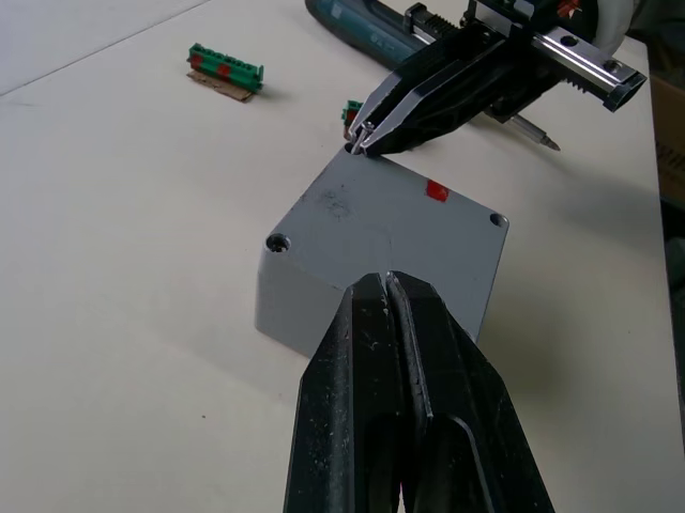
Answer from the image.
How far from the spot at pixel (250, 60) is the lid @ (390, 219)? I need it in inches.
about 8.4 in
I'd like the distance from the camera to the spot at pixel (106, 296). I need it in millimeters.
about 176 mm
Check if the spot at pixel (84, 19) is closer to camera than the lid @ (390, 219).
no
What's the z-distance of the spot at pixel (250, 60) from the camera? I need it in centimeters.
about 30.0 cm
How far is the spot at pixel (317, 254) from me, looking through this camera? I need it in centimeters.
about 14.2 cm
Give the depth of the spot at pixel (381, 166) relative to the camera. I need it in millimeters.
about 167 mm
